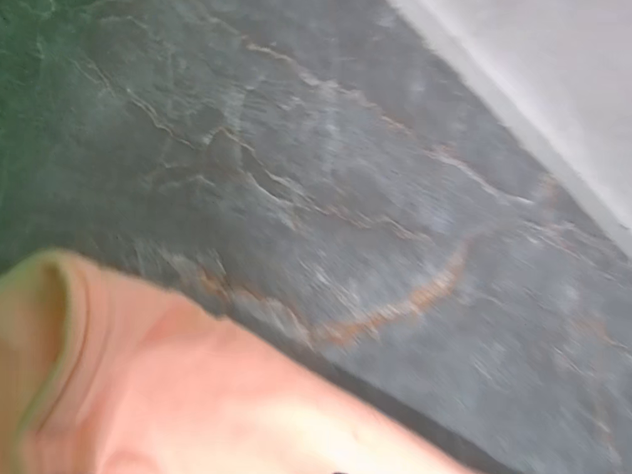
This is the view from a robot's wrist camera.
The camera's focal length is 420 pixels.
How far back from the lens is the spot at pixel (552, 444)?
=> around 21.4 centimeters
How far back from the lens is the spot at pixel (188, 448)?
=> around 11.1 centimeters
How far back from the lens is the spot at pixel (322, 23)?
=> around 15.0 centimeters
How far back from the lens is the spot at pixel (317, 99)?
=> around 14.8 centimeters
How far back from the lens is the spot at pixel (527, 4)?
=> around 19.1 centimeters
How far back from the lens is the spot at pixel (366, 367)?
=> around 15.5 centimeters
